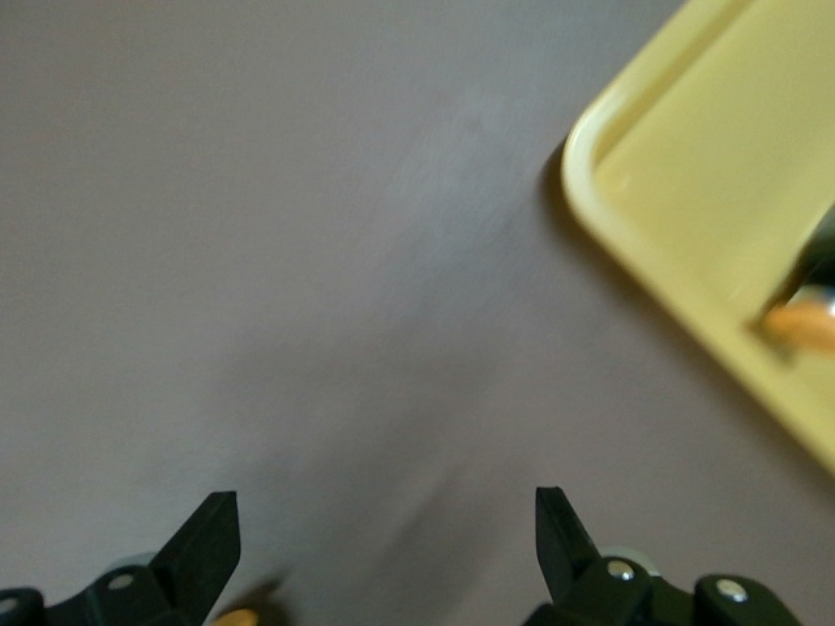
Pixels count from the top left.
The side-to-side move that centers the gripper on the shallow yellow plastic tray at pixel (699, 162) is 15.7 centimeters to the right.
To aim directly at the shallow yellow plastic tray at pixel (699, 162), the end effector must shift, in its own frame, up.
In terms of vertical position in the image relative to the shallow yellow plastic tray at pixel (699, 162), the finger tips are further down.
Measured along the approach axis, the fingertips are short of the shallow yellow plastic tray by 11.0 centimeters.
